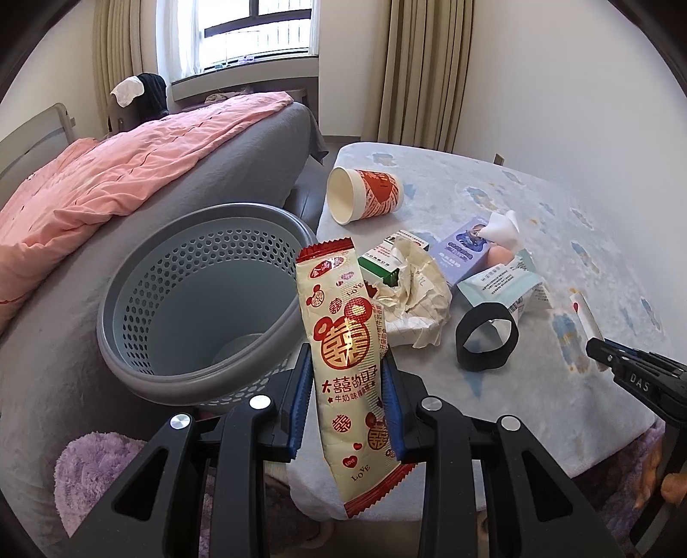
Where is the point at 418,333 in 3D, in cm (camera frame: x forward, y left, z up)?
(18.1, -5.2, -2.9)

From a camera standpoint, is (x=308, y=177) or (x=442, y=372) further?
(x=308, y=177)

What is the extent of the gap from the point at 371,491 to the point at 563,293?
0.339 meters

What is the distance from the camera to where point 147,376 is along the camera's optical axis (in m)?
0.157

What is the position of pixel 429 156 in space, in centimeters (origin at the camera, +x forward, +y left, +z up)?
(53.8, -19.9, 32.0)

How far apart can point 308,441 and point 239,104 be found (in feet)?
3.207

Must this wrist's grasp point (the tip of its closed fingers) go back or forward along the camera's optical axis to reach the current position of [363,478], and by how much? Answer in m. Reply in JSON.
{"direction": "back", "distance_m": 0.041}

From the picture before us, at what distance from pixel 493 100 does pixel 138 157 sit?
166.5 cm

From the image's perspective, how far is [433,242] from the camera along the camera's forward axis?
31.1 centimetres

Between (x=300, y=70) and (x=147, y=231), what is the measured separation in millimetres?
2098

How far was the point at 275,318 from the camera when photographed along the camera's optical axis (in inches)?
17.93

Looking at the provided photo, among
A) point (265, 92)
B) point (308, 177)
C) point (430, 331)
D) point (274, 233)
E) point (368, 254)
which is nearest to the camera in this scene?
point (430, 331)

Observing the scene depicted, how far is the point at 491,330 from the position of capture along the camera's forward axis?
224 mm

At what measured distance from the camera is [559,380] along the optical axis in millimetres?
185

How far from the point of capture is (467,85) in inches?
50.41

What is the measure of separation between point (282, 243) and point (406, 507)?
0.309m

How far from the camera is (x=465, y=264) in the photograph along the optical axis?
238mm

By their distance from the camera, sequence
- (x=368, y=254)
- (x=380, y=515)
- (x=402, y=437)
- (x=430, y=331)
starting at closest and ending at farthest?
1. (x=402, y=437)
2. (x=380, y=515)
3. (x=430, y=331)
4. (x=368, y=254)

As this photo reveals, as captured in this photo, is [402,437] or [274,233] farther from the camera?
[274,233]

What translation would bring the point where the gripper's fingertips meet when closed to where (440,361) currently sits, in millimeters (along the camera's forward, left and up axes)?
(72, -79, -22)

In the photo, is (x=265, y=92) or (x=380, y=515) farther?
(x=265, y=92)

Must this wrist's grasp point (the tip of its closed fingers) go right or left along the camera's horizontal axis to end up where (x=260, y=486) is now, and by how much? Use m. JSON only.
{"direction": "left", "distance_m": 0.020}

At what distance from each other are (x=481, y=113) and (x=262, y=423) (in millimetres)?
1837

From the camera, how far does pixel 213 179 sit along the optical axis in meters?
0.431

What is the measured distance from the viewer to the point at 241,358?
0.174 meters

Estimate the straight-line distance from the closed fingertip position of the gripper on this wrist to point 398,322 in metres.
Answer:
0.070

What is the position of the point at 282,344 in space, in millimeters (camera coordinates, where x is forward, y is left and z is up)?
(193, 47, -39)
